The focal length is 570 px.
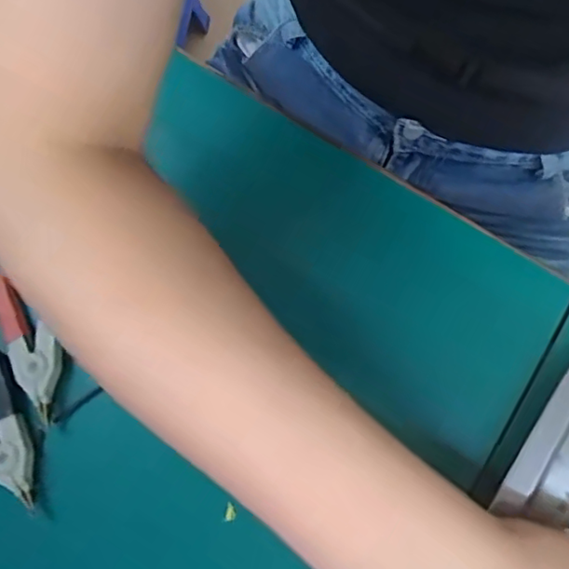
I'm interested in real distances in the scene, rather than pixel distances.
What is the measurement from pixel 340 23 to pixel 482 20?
0.103 m

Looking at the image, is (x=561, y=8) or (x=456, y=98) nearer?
(x=561, y=8)

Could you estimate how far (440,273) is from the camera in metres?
0.349

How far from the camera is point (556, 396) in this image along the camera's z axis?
0.297 metres

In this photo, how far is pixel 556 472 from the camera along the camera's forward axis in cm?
30.0

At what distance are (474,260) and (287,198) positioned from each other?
0.399 feet

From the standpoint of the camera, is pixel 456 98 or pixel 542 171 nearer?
pixel 456 98

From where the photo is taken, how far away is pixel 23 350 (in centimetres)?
33.3

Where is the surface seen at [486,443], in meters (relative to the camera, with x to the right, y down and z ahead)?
(0.107, 0.081, 0.306)

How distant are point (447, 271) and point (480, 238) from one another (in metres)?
0.030

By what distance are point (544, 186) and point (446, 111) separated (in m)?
0.113

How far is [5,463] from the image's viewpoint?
1.066 feet

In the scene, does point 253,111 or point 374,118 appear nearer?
point 253,111

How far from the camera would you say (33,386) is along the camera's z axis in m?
0.329

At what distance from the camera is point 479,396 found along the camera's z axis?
12.51 inches

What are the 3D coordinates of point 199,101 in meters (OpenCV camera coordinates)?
(-0.047, -0.105, 0.320)

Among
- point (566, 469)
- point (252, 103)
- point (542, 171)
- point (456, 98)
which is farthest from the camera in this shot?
point (542, 171)

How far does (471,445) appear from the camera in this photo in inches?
12.13

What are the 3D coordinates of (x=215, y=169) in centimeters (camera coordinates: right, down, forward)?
(-3.9, -6.9, 33.3)

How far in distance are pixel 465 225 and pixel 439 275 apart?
36 millimetres

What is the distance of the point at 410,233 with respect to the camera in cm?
35.9

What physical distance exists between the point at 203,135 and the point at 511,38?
0.686 feet

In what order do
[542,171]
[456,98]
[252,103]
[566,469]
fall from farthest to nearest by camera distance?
[542,171] → [456,98] → [252,103] → [566,469]
